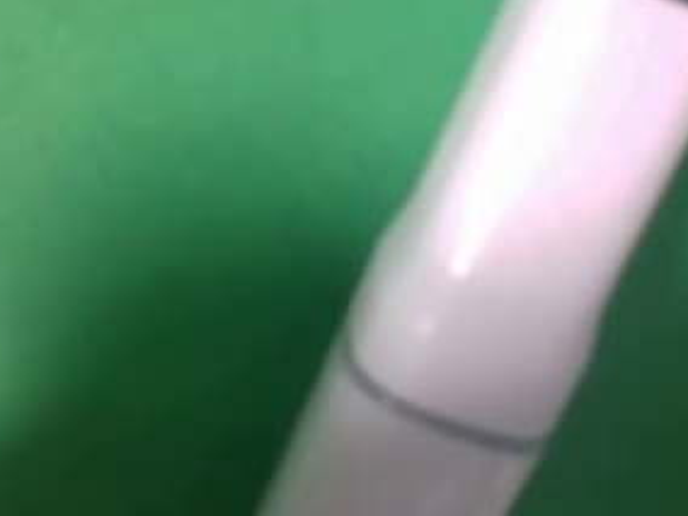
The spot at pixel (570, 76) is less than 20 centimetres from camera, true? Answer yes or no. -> Yes.
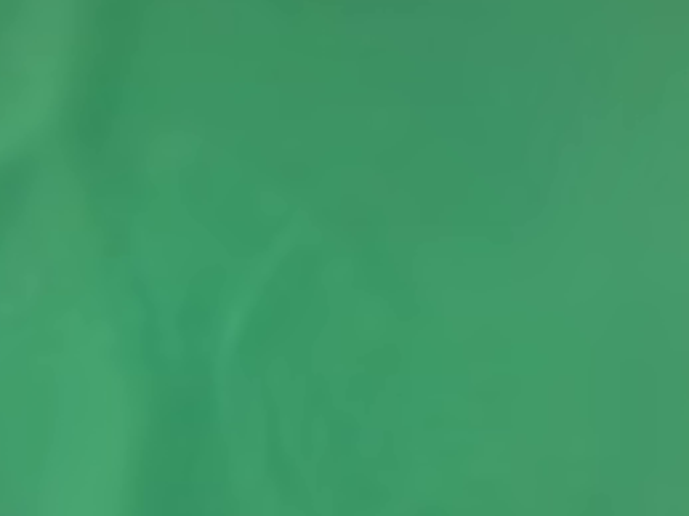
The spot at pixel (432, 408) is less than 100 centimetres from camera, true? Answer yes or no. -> Yes.
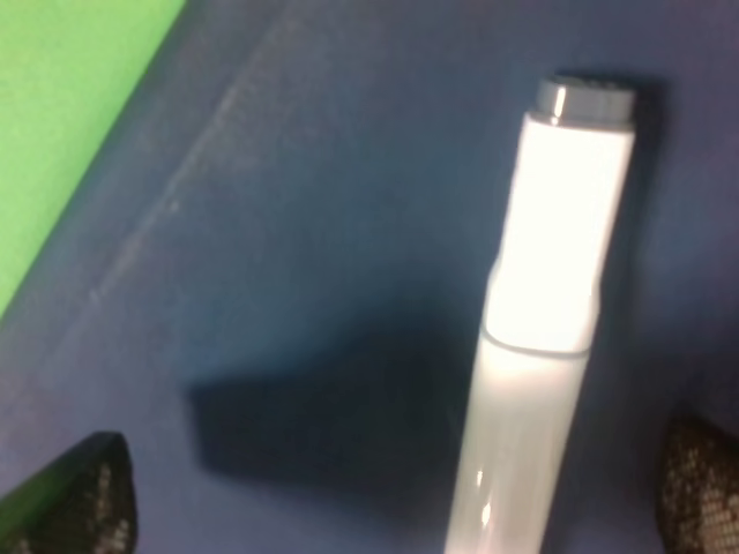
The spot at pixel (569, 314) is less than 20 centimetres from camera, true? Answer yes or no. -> Yes.
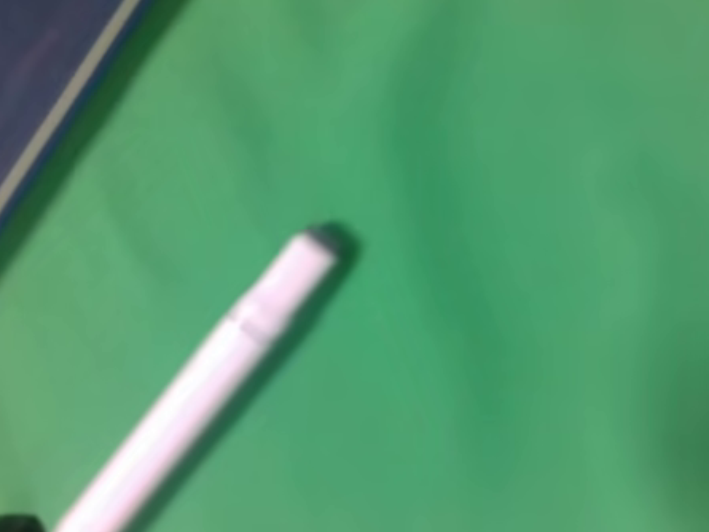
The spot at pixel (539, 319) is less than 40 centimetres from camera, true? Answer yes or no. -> Yes.
